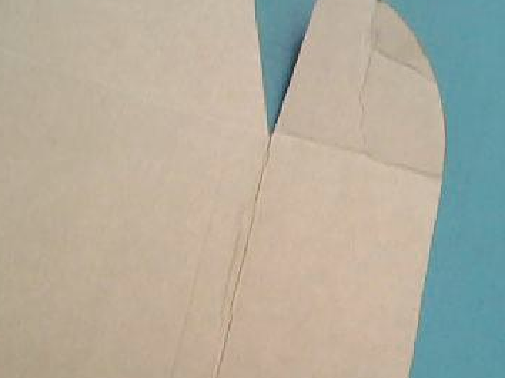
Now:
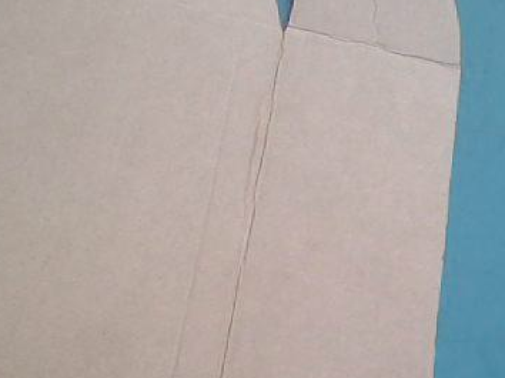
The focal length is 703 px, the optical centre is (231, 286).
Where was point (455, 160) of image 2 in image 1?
[428, 274]
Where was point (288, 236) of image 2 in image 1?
[261, 350]
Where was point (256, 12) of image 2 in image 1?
[242, 114]
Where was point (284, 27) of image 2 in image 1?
[271, 132]
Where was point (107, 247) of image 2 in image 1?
[85, 360]
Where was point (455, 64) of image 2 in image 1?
[437, 175]
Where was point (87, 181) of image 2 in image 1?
[68, 291]
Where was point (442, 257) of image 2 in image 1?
[409, 374]
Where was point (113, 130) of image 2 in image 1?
[96, 238]
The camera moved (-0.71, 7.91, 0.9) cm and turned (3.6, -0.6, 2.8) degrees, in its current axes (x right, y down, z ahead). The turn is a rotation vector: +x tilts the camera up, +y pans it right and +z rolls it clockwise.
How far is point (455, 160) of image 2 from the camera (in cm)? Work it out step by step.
Same point in image 1: (428, 274)
Lens distortion: small
With the camera's turn undone = (428, 274) rotated by (-3.6, 0.6, -2.8) degrees = (436, 308)
Shift in y = 308 − 160 = 148 px
Pixels from centre = 308 − 286 = 22 px
Depth = (focal length × move down − pixels from centre × move ahead) ÷ shift = (703 × 7.91 − 22 × 0.9) ÷ 148 = (5560.73 − 19.8) ÷ 148 = 5540.93 ÷ 148 = 37.4 cm
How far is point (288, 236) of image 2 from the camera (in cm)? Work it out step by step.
Same point in image 1: (261, 350)
Lens distortion: small
With the camera's turn undone = (261, 350) rotated by (-3.6, 0.6, -2.8) degrees = (273, 393)
Shift in y = 393 − 236 = 157 px
Pixels from centre = 393 − 286 = 107 px
Depth = (focal length × move down − pixels from centre × move ahead) ÷ shift = (703 × 7.91 − 107 × 0.9) ÷ 157 = (5560.73 − 96.3) ÷ 157 = 5464.43 ÷ 157 = 34.8 cm
